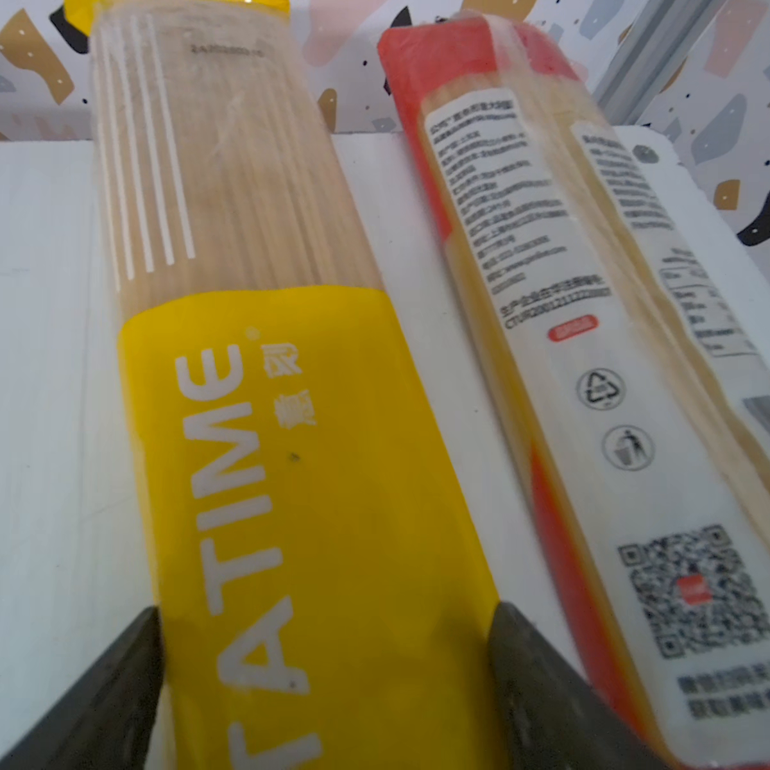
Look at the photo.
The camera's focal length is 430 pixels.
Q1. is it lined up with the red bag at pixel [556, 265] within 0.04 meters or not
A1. no

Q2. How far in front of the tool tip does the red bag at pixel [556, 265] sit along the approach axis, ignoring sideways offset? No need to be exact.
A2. roughly 7 centimeters

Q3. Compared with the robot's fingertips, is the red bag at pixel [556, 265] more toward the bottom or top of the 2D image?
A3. top

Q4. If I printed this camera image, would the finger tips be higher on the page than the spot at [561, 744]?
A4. yes

